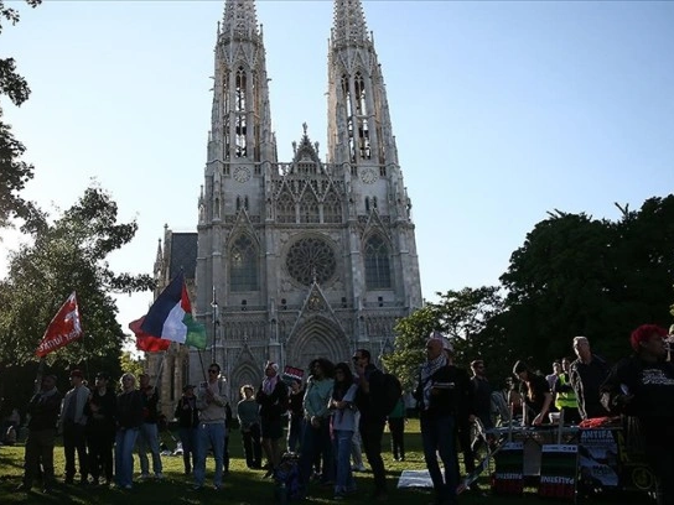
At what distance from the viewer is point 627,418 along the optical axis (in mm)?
5268

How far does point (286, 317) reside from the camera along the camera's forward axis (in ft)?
146

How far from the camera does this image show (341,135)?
49.0 metres

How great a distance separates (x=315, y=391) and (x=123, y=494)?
10.3ft

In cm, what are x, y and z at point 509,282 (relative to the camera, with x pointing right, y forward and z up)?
(900, 3182, -158)

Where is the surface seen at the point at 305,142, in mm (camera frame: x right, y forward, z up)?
(-2582, 50090, 8960)

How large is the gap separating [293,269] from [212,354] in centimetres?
890

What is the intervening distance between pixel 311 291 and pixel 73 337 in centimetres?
3246

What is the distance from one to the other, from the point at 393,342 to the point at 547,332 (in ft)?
59.5

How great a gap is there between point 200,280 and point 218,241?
3.07m

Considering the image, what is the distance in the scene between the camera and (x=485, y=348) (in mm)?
30817

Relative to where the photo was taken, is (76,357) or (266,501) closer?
(266,501)

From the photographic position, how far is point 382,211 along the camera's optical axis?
48.1m

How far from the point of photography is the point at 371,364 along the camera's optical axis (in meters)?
8.63

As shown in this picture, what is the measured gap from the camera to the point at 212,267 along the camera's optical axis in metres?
44.0

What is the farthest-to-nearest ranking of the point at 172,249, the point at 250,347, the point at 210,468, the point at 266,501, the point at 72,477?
the point at 172,249
the point at 250,347
the point at 210,468
the point at 72,477
the point at 266,501

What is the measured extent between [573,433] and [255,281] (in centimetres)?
3862

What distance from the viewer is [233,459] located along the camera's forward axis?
52.7 feet

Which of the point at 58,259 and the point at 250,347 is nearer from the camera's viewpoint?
the point at 58,259

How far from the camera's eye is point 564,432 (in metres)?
7.75

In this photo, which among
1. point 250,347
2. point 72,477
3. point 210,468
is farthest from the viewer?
point 250,347

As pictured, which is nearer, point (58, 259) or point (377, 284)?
point (58, 259)

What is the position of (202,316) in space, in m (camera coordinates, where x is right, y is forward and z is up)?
(-9.41, 42.97, -4.46)
